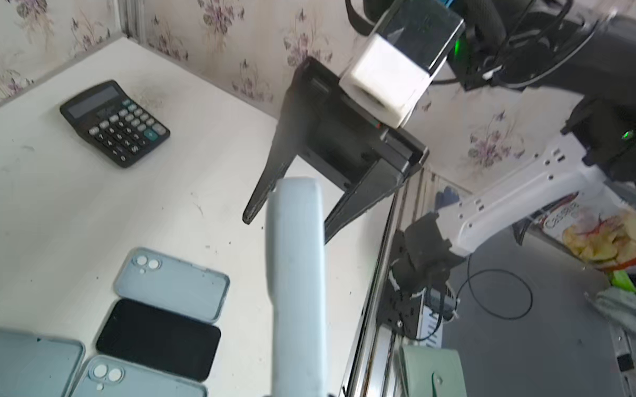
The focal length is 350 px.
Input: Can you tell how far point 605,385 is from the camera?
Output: 67.0 cm
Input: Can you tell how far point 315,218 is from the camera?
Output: 7.9 cm
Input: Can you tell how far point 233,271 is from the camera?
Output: 55.6 cm
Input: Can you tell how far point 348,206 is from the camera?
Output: 22.6 cm
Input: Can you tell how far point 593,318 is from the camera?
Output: 76.3 cm
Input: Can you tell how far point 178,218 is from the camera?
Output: 58.0 cm
